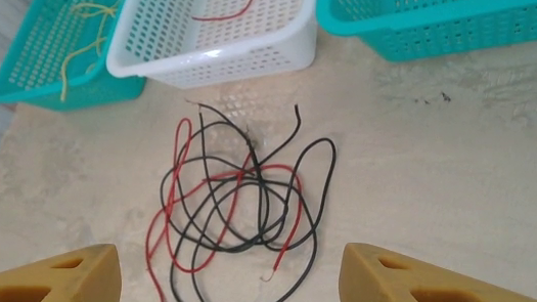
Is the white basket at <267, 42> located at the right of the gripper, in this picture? yes
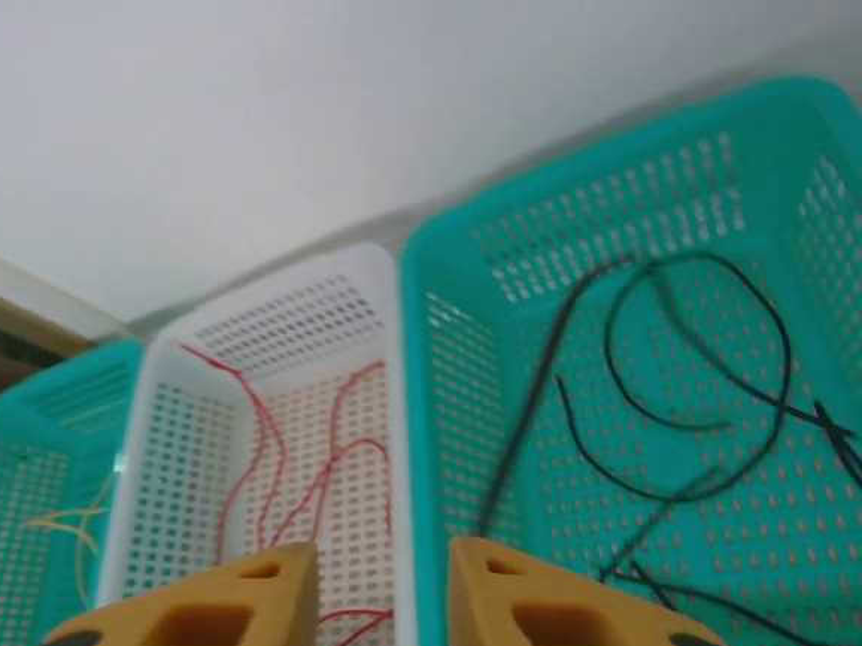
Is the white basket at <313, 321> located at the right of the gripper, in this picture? no
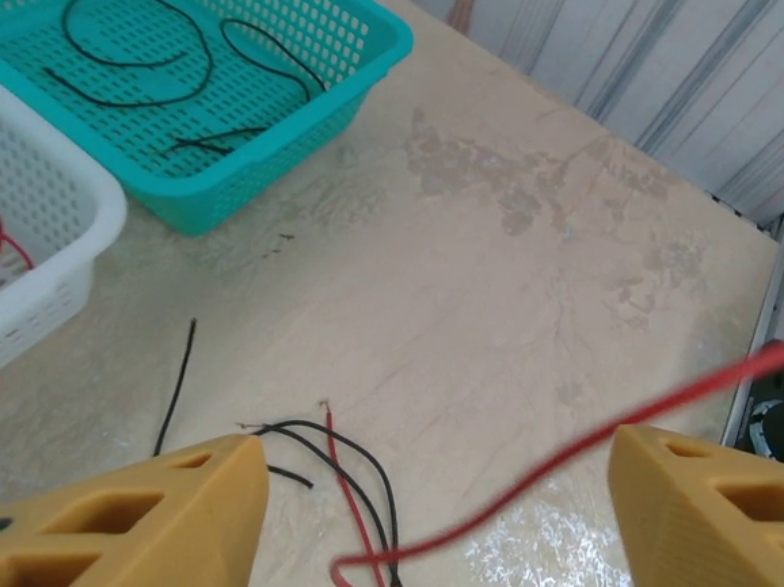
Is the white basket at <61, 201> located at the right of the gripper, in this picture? no
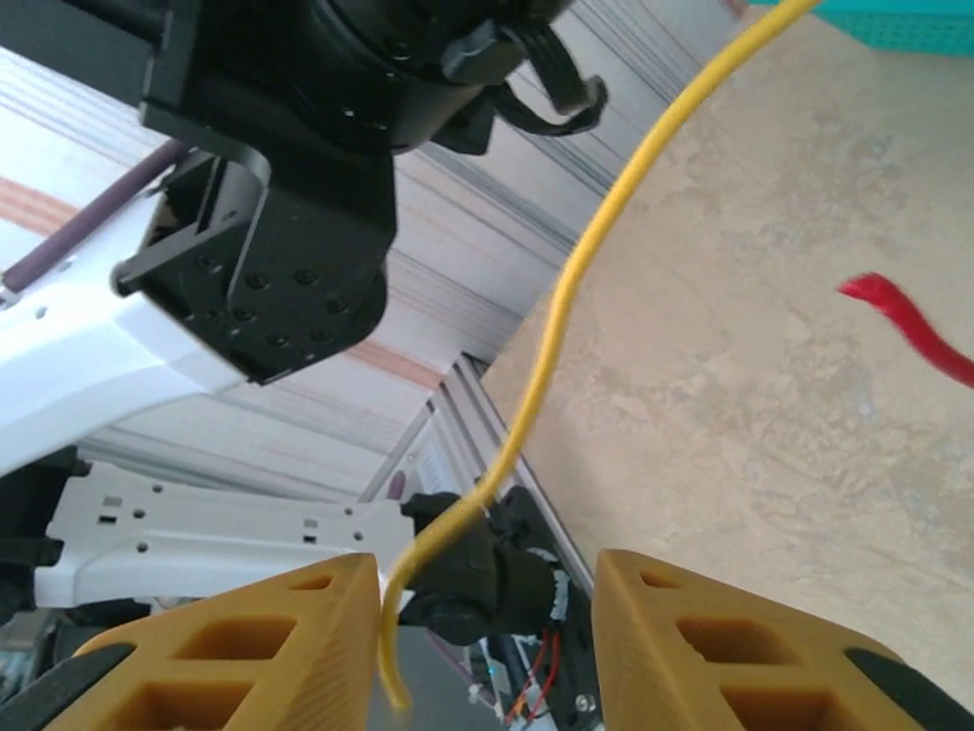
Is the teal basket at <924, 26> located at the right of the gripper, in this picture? yes
